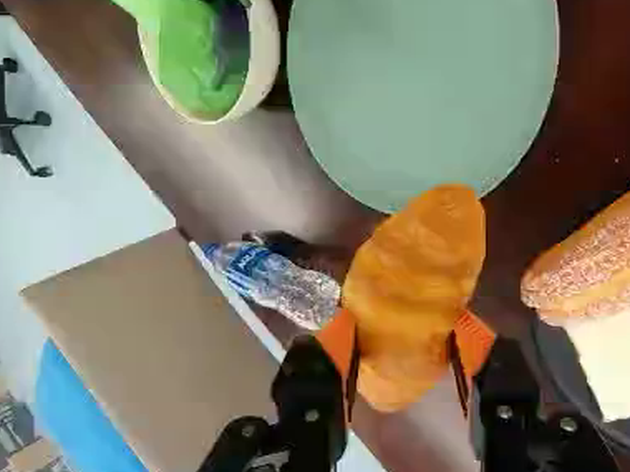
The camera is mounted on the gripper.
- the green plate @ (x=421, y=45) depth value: 34 centimeters.
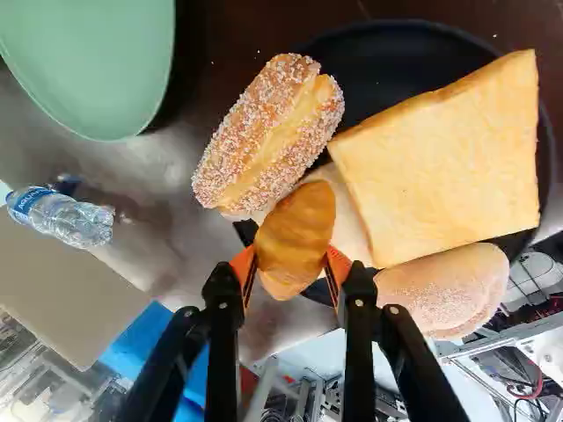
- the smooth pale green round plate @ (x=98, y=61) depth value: 19 centimeters.
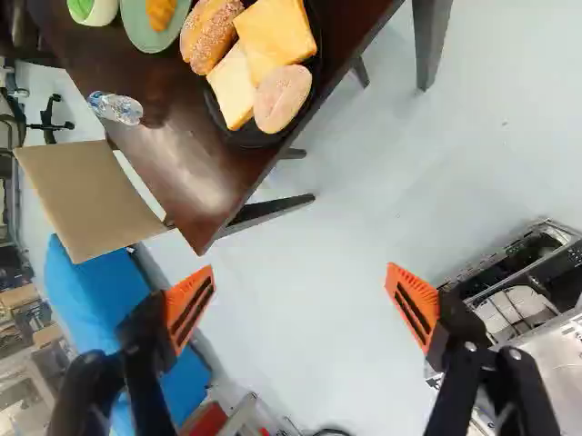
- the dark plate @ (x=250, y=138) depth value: 41 centimeters.
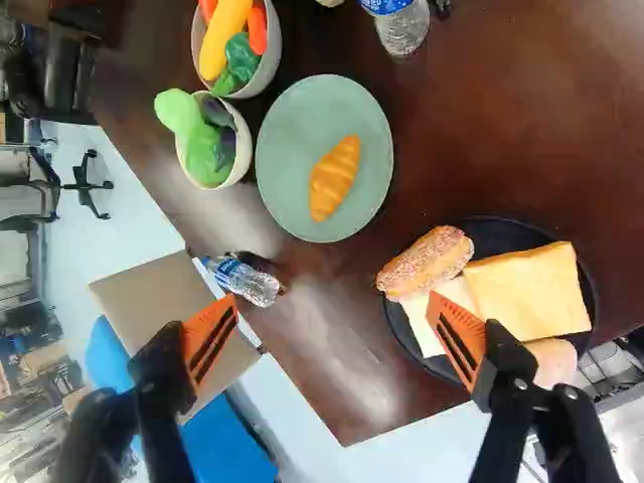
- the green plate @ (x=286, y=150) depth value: 42 centimeters.
